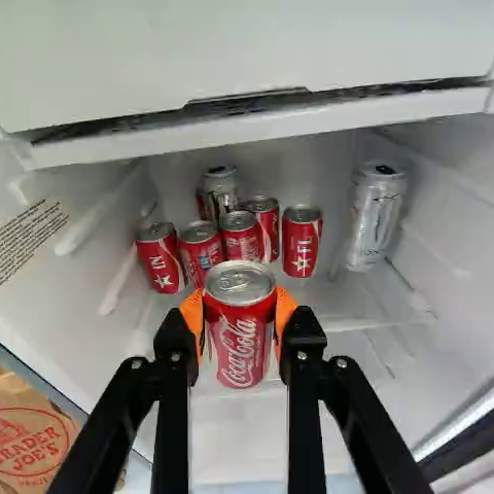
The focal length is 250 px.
(1) Would the silver can located at <375, 217> make it through a 4 inches-wide passage?
Solution: yes
(2) Length of the silver can located at <375, 217> in inches?
Solution: Approximately 6.1 inches.
(3) what depth is the fridge shelf located at <334, 298> at
[inches]
Solution: 21.0 inches.
(4) Next, the distance between the fridge shelf located at <334, 298> and the dark-and-silver can located at <218, 188>. [inches]
Solution: ~13.8 inches
(5) Depth reading at the dark-and-silver can located at <218, 188> in inches?
Solution: About 14.3 inches from the camera.
